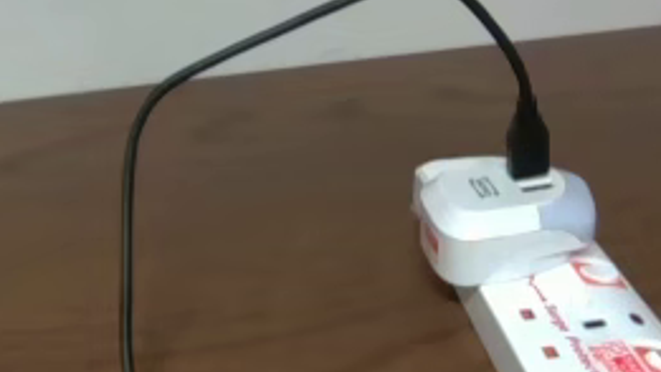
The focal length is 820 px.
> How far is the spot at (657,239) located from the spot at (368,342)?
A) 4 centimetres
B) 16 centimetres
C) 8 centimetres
B)
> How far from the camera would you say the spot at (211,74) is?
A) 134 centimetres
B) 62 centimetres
B)
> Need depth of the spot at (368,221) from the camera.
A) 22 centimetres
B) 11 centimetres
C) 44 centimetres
C)
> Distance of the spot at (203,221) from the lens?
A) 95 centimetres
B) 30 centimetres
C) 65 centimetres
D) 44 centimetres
D)
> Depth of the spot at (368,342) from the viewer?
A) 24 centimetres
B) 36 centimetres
B)
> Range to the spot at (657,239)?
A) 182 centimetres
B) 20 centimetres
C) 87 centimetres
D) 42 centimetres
D)
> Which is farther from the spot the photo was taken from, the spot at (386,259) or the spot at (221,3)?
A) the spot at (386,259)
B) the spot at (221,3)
B)
